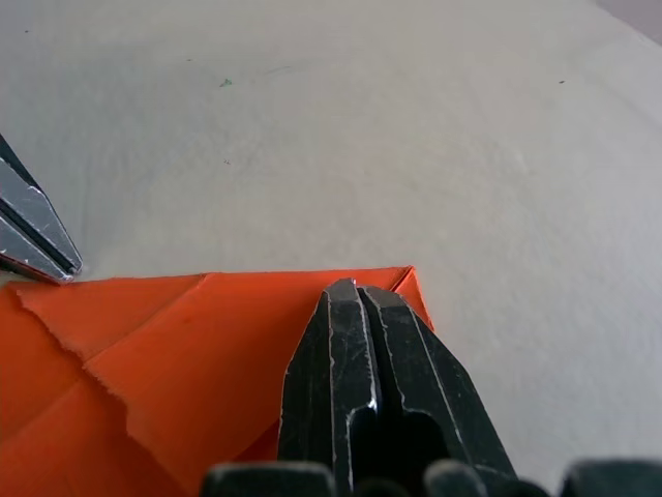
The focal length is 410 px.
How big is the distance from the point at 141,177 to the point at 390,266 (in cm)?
8.6

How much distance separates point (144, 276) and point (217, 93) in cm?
8.2

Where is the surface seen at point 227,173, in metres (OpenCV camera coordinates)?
(-0.035, -0.024, 0.136)

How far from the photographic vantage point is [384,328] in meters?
0.071

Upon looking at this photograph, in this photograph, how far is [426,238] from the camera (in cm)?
12.5

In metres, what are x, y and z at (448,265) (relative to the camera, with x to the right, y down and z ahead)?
(0.035, 0.006, 0.120)

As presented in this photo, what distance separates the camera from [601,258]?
12.3 centimetres

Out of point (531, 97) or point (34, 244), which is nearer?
point (34, 244)

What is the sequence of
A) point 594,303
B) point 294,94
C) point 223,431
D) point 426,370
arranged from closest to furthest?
1. point 426,370
2. point 223,431
3. point 594,303
4. point 294,94

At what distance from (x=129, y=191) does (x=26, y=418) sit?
0.071 metres

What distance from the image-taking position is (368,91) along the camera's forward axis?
0.162 meters

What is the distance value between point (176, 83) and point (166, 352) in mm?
113

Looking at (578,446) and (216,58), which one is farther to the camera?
(216,58)

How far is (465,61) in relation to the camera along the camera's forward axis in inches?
6.88

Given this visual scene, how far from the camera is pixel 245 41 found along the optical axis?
17.6 centimetres

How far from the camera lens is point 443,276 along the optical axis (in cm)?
11.7

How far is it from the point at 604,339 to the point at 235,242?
0.107 meters

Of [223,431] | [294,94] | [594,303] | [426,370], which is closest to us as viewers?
[426,370]

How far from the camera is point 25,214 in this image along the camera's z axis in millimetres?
102

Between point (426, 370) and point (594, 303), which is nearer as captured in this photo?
point (426, 370)

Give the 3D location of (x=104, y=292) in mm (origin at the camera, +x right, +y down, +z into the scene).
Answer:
(-62, 13, 109)

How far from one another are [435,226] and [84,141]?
0.408 ft

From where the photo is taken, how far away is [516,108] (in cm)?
15.9
